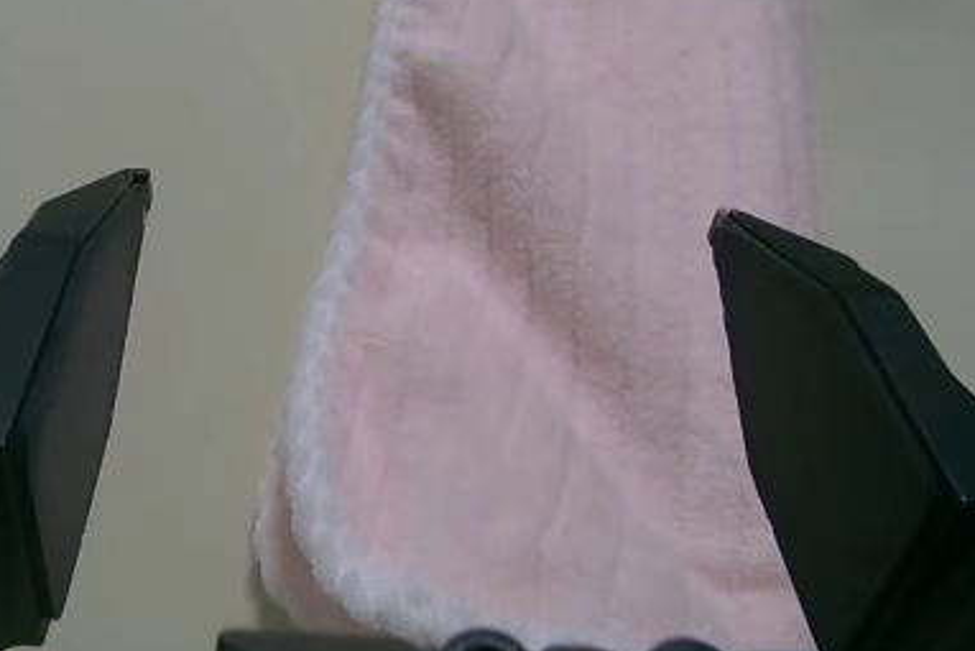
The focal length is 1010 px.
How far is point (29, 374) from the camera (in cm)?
8.5
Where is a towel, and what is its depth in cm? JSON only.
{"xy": [509, 450], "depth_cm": 20.2}
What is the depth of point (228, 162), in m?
0.286
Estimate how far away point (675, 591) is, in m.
0.181
